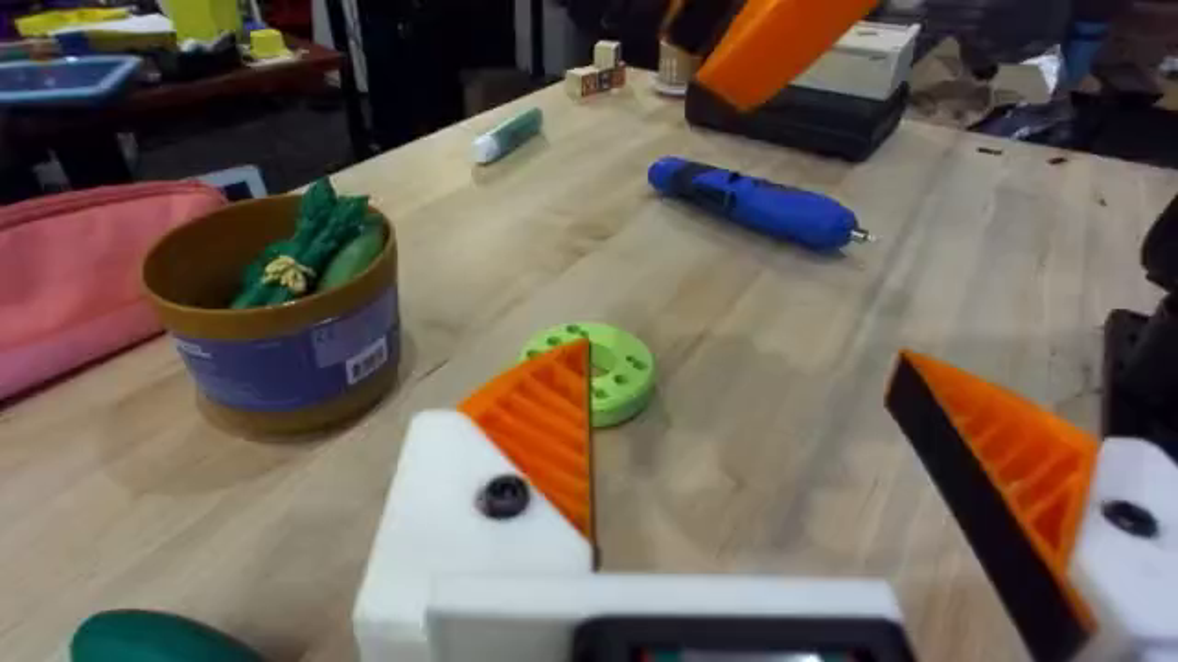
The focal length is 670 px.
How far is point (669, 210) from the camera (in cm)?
65.5
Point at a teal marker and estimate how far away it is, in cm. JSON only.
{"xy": [497, 144], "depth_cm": 74.0}
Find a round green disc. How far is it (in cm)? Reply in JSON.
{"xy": [619, 355], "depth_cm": 43.4}
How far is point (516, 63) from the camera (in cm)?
300.9
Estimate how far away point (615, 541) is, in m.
0.34
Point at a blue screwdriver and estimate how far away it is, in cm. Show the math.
Location: (792, 214)
Opposite edges: (650, 169), (873, 239)
Size in pixels = √((873 - 650)² + (239 - 169)²) = 234 px
Real size ≈ 21.8 cm
Distance from the camera = focal length × real size / size in pixels = 670 × 21.8 / 234 = 62.4 cm
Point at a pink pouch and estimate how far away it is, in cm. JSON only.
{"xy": [80, 236], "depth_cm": 44.6}
